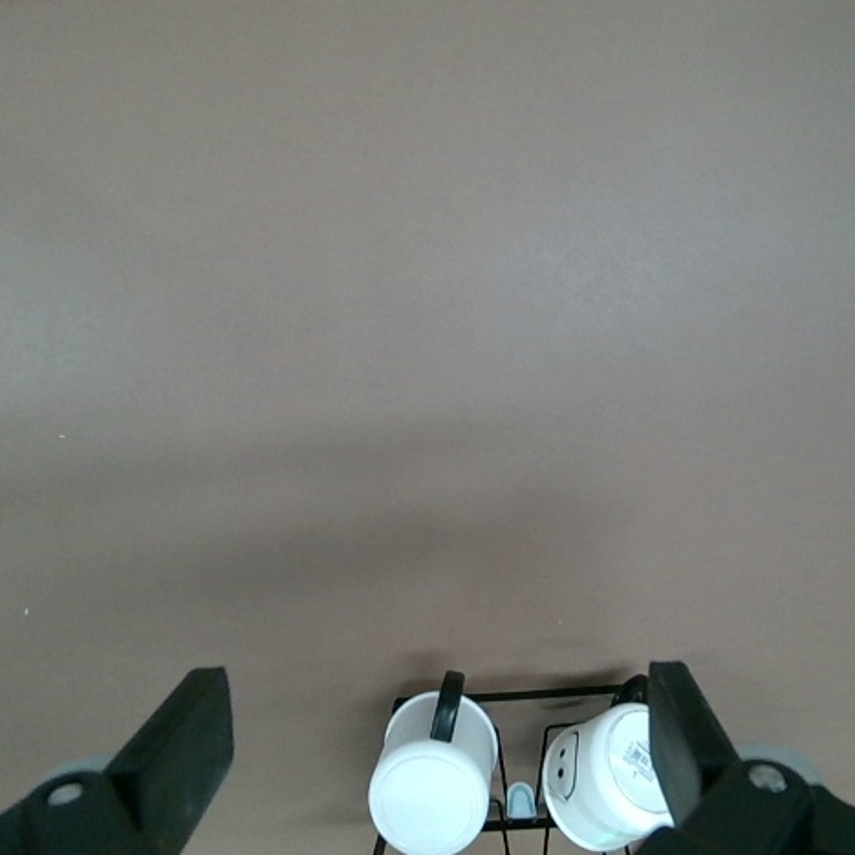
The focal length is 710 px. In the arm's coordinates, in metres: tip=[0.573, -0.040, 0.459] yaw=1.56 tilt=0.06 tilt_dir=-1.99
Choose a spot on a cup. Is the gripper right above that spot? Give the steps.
Cup: at (436, 764)
Going straight down, the gripper lands at: (497, 437)
Error right in the picture ≈ -0.041 m
Error up in the picture ≈ -0.215 m
Picture right, in the arm's axes = (cos(yaw), sin(yaw)) = (cos(1.56), sin(1.56)) = (0.011, 1.000)
Picture up, in the arm's axes = (-sin(yaw), cos(yaw)) = (-1.000, 0.011)
Move = error right · picture right + error up · picture up = -0.041 · (0.011, 1.000) + (-0.215) · (-1.000, 0.011) = (0.215, -0.043) m
Goal = tip + move = (0.573, -0.040) + (0.215, -0.043) = (0.788, -0.083) m
Length of the move = √(0.215² + (-0.043)²) = 0.219 m
Lined up (within 0.02 m)? 0.219 ≥ 0.02, so no
